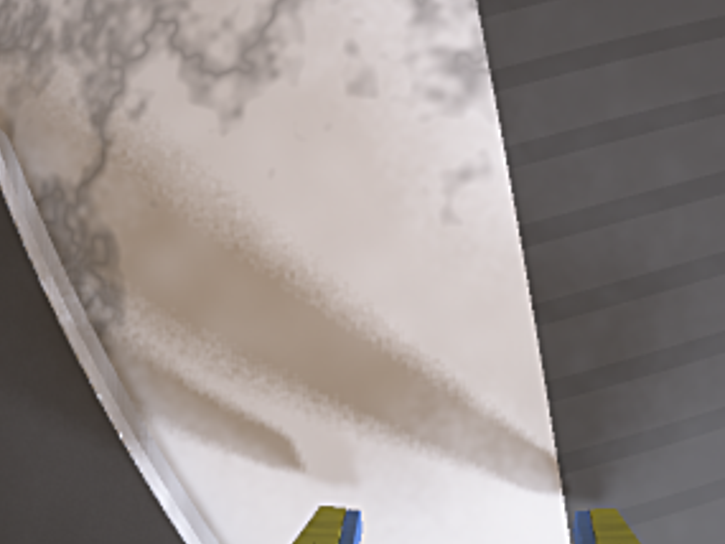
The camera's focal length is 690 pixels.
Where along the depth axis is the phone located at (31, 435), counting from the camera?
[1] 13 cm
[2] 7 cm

1

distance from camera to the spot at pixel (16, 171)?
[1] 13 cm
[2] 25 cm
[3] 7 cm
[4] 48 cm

1

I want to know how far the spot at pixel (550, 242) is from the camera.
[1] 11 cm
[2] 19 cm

1

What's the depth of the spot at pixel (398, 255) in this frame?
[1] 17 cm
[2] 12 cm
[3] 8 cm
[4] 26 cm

2

